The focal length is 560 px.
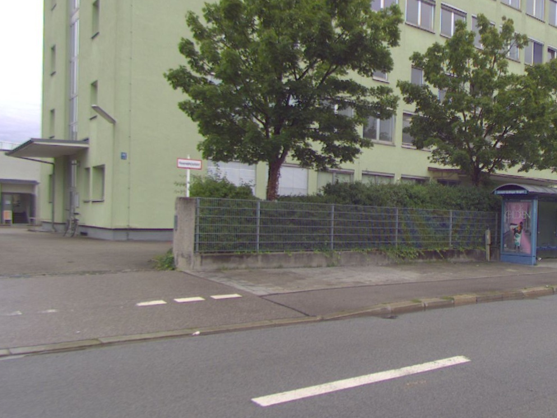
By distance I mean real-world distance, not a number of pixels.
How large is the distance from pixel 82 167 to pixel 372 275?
17144mm

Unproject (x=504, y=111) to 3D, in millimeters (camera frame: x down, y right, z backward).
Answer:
(-3484, 8367, -19758)

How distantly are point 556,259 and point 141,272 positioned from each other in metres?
14.7

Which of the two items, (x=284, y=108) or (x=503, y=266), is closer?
(x=284, y=108)

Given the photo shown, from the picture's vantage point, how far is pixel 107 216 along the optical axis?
22.6m

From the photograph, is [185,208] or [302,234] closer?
[185,208]

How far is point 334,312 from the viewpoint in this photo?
929 cm

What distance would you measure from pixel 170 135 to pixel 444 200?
11329 mm

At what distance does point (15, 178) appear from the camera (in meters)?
43.5

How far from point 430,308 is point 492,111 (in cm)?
1043

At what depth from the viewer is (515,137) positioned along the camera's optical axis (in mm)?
19277

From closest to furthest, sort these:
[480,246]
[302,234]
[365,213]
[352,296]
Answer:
[352,296] < [302,234] < [365,213] < [480,246]

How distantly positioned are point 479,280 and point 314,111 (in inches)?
227

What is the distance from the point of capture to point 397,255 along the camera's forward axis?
16.5 metres

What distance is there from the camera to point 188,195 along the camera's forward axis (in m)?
13.0

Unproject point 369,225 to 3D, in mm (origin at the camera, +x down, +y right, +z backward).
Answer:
(472, 2689, -16178)

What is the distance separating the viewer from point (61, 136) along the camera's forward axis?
2997cm

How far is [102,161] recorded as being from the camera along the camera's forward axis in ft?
76.5

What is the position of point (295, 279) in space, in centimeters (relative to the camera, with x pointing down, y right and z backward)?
(149, 38, -1223)

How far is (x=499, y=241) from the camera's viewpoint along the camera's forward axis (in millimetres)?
19645

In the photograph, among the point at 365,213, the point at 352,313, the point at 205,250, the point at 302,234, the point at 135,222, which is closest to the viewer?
the point at 352,313

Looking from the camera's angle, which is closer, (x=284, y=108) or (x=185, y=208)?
(x=185, y=208)

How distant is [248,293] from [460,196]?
10.6m
